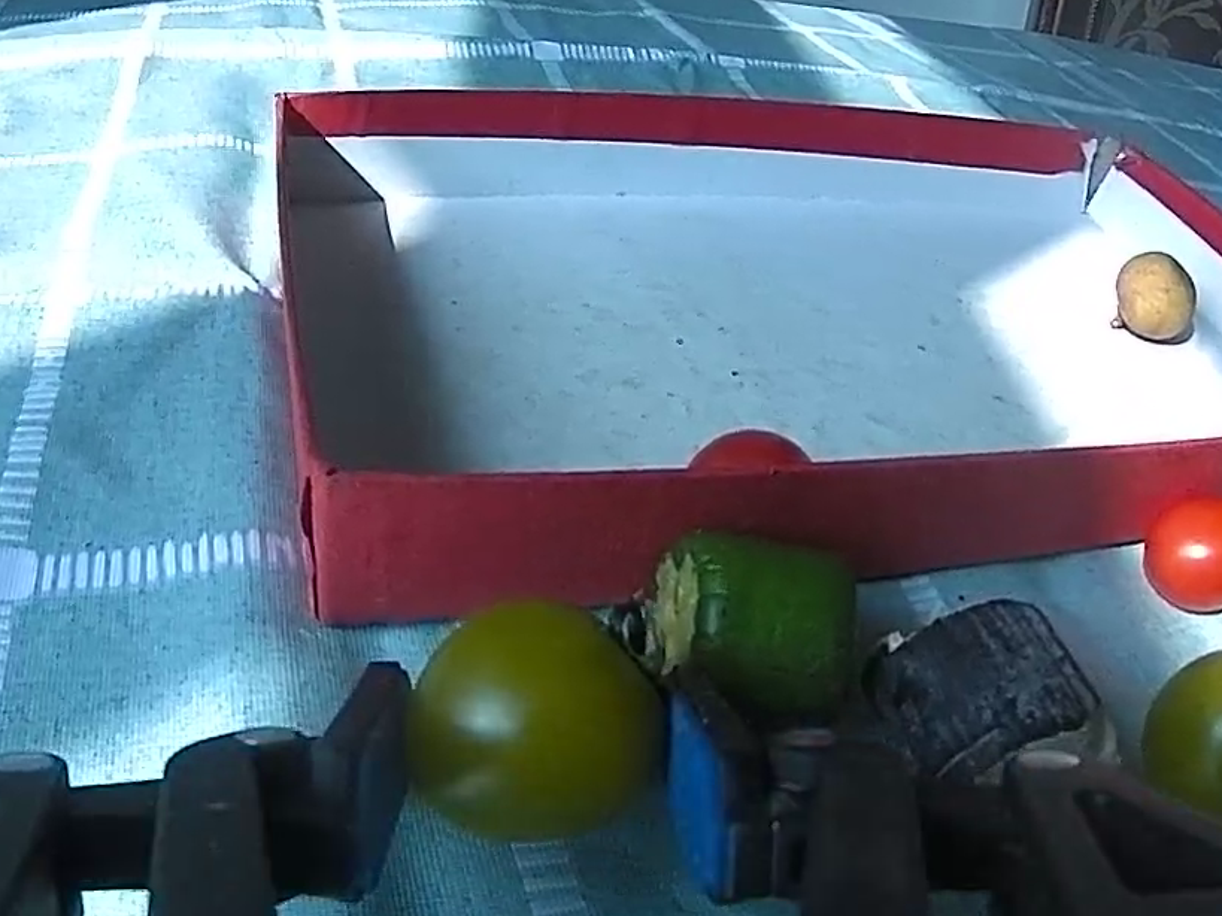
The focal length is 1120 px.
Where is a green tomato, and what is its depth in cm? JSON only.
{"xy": [536, 719], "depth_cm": 13.6}
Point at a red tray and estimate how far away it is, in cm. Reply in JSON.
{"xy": [722, 518], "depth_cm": 19.1}
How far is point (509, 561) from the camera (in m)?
0.19
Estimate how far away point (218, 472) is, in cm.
22.3
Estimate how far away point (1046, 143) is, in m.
0.39
